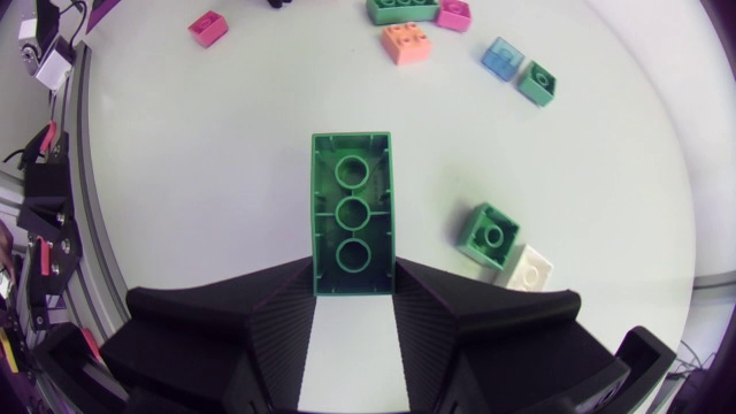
Compared with the long green brick at <353, 257>, is the blue brick at <501, 59> on the right or the left in the picture?

right

The long green brick at <353, 257> is fixed in place; which horizontal direction should the small green brick at <537, 82> be shifted to reach it?

left

i need to know: does the small green brick at <537, 82> go farther from the camera or closer to the camera when it's moved to the long green brick at <353, 257>?

closer

To end up at the long green brick at <353, 257>, does the blue brick at <501, 59> have to move farther from the camera or closer to it?

closer

Does the long green brick at <353, 257> have a width above 10 mm?

yes

Taking the orange brick at <405, 40> as the fixed target, in which direction, right or left, must the small green brick at <537, 82> travel within the frame?

left

Which way in the image, up or down, should the robot move the small green brick at <537, 82> to put it at the long green brick at <353, 257>?

down

